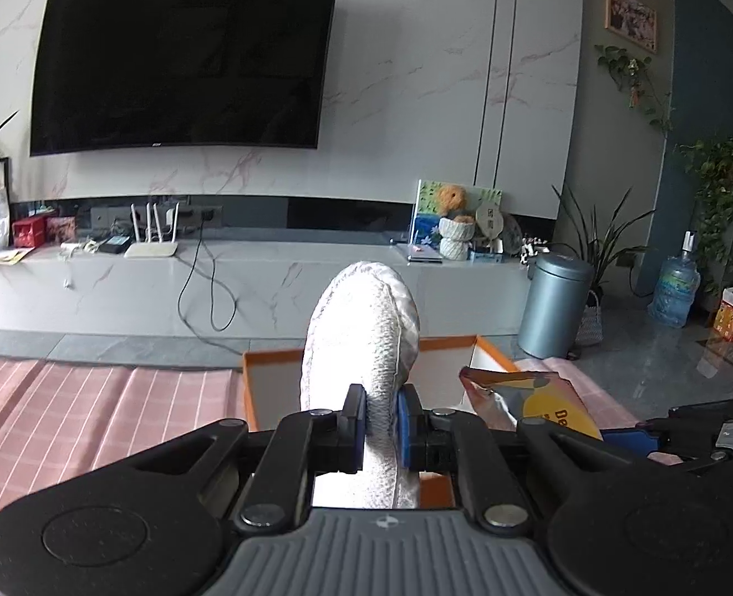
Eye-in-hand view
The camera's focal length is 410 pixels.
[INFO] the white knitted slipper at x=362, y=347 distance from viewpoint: 5.7in
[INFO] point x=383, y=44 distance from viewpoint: 55.2in
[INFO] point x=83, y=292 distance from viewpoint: 50.4in
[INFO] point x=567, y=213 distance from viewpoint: 72.4in
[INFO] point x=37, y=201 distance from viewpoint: 52.6in
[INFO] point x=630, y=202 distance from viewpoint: 74.8in
